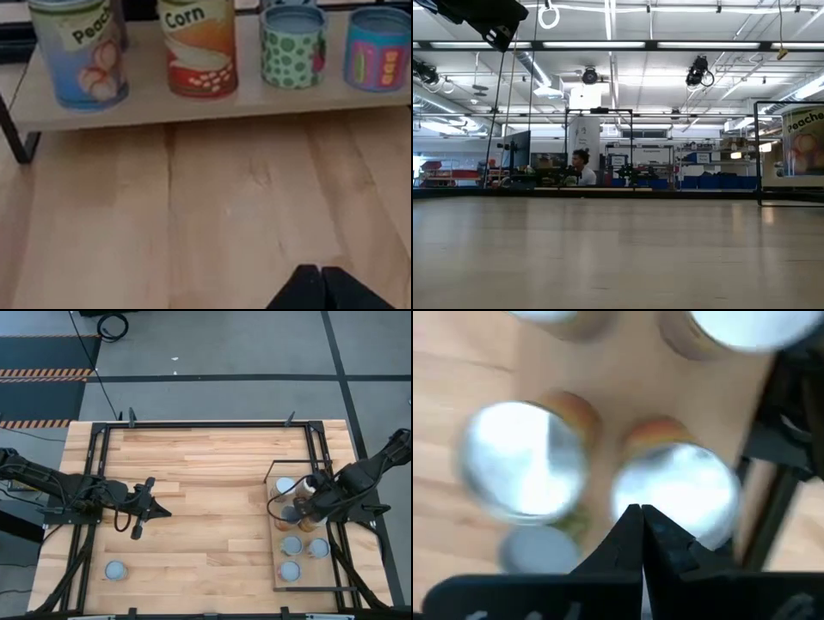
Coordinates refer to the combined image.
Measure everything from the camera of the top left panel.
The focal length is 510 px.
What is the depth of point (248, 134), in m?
0.524
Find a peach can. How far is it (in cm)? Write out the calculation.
Location: (75, 41)
Edges: (40, 50), (118, 31)
Span in pixels = sqrt((118 - 40)**2 + (50 - 31)**2) = 80 px
Physical span ~ 6.7 cm
Distance = focal length * physical span / span in pixels = 510 * 6.7 / 80 = 42.7 cm
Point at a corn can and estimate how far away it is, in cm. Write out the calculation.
Location: (195, 27)
Edges: (164, 34), (236, 30)
Span in pixels = sqrt((236 - 164)**2 + (34 - 30)**2) = 72 px
Physical span ~ 6.3 cm
Distance = focal length * physical span / span in pixels = 510 * 6.3 / 72 = 44.6 cm
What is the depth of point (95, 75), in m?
0.446
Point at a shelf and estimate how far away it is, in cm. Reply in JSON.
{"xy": [246, 90], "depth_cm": 49.7}
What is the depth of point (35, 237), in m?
0.415
